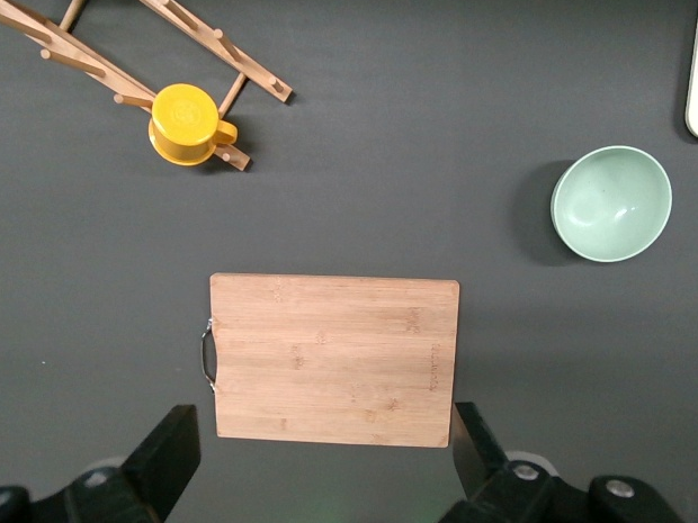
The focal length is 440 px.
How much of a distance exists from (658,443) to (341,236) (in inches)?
20.92

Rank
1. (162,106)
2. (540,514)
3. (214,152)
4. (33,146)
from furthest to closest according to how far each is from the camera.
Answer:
(33,146), (214,152), (162,106), (540,514)

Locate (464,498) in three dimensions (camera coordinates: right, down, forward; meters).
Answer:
(0.166, 0.341, 0.616)

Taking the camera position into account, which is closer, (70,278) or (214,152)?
(214,152)

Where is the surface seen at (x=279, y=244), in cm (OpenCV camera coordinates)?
(-9.2, -2.2, 58.4)

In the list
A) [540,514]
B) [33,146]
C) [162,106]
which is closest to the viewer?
[540,514]

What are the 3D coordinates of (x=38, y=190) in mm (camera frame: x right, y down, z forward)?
(-418, -95, 589)

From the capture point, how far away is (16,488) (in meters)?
0.101

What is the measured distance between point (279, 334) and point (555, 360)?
0.378 m

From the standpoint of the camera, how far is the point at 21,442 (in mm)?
653

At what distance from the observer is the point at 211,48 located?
1.682 ft

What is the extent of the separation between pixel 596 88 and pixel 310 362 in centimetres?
50.6

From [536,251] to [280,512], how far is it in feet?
1.738

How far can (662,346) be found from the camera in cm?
57.8

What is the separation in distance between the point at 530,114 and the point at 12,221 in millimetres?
700

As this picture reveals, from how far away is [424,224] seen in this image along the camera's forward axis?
569mm

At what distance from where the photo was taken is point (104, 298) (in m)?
0.609

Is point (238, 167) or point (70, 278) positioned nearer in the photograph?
point (238, 167)

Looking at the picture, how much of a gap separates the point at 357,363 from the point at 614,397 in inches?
14.15

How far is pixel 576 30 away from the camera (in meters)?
0.522

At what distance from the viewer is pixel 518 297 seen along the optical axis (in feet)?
1.895

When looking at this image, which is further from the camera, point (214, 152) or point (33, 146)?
point (33, 146)

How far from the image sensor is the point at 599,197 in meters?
0.547
